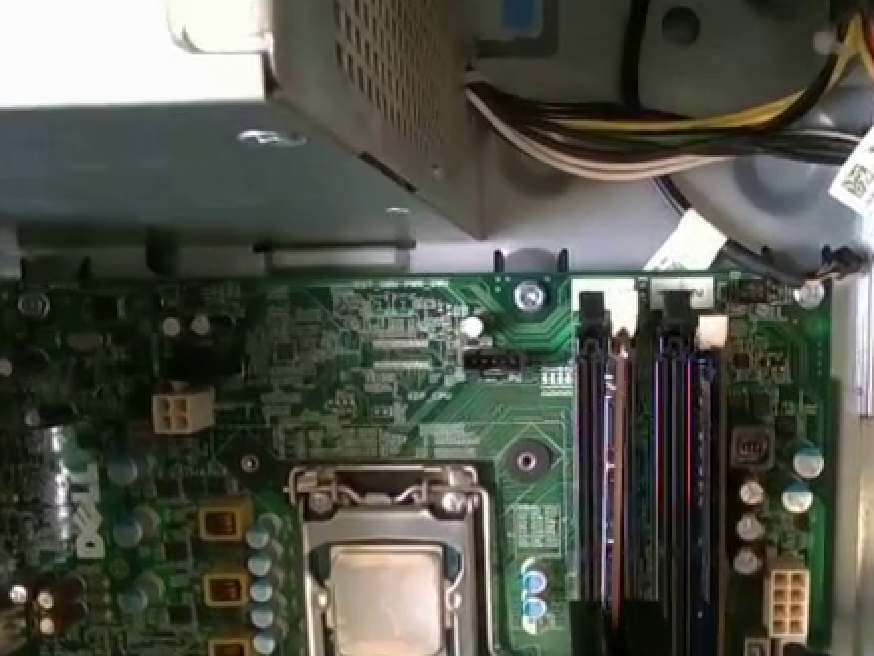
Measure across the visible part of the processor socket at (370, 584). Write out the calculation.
Real size: about 5.0 cm
Edges: (304, 584), (488, 584)
Size in pixels = 488 - 304 = 184 px
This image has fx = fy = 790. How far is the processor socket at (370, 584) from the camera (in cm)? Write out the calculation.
Depth = focal length * real size / size in pixels = 790 * 5.0 / 184 = 21.5 cm
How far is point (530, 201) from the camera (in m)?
0.211
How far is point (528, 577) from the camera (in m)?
0.212
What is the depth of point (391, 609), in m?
0.210
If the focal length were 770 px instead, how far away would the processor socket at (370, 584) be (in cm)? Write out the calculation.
Depth = focal length * real size / size in pixels = 770 * 5.0 / 184 = 20.9 cm
